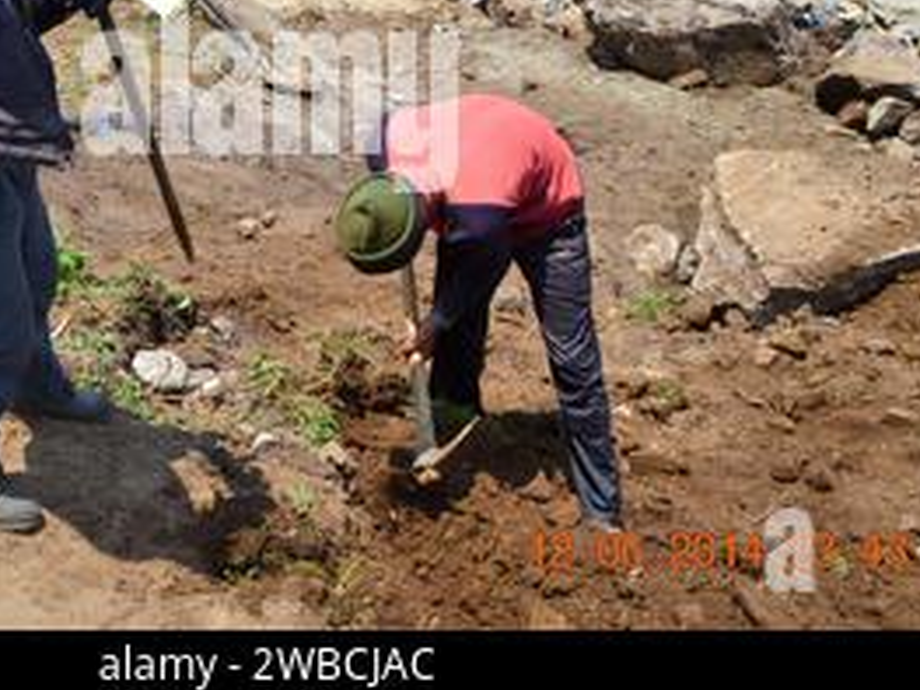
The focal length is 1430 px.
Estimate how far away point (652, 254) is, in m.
5.49
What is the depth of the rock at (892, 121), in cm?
647.7
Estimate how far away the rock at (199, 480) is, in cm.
346.6
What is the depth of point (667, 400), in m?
4.39
